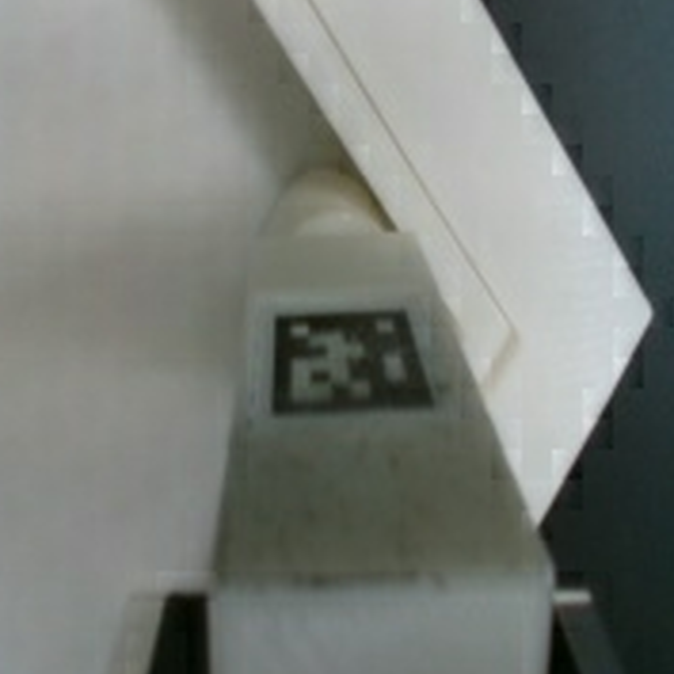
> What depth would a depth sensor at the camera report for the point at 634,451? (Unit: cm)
approximately 15.8 centimetres
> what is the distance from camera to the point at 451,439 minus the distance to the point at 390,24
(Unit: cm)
approximately -3.4 centimetres
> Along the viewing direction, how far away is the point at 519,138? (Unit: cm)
approximately 11.1 centimetres
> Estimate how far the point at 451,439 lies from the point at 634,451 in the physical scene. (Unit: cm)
approximately 10.8 centimetres
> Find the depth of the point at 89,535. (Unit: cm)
approximately 14.5 centimetres
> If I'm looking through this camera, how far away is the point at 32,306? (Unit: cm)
approximately 13.3 centimetres
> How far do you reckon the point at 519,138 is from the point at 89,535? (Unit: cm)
approximately 11.0 centimetres
